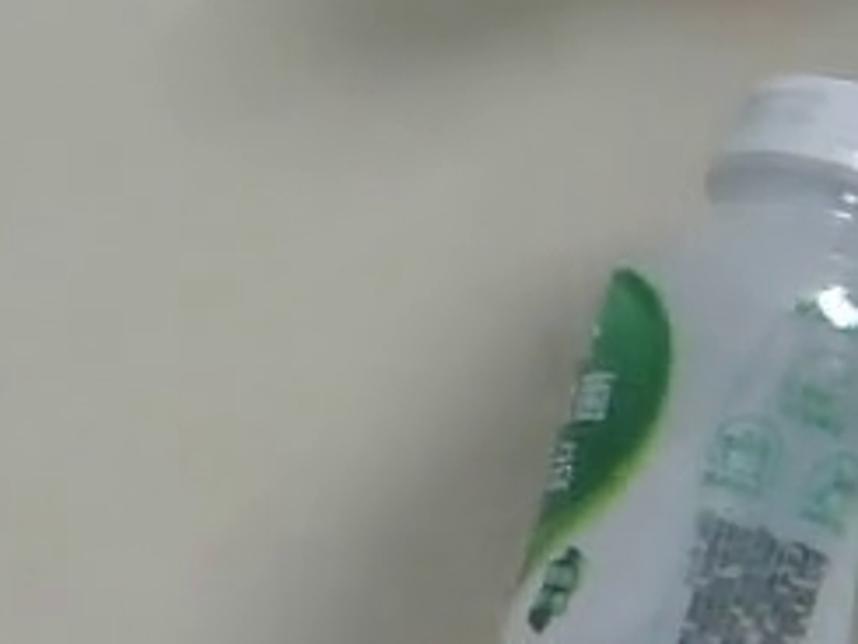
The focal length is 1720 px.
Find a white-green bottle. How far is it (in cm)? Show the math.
Position in the image: (709, 617)
Edge pixels: (545, 494), (855, 604)
Span in the image = sqrt((855 - 545)^2 + (604 - 494)^2) = 329 px
Actual span: about 5.5 cm
Depth = focal length * actual span / span in the image = 1720 * 5.5 / 329 = 28.8 cm
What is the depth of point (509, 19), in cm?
39.6
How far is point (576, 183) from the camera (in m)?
0.380
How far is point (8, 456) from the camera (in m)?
0.406
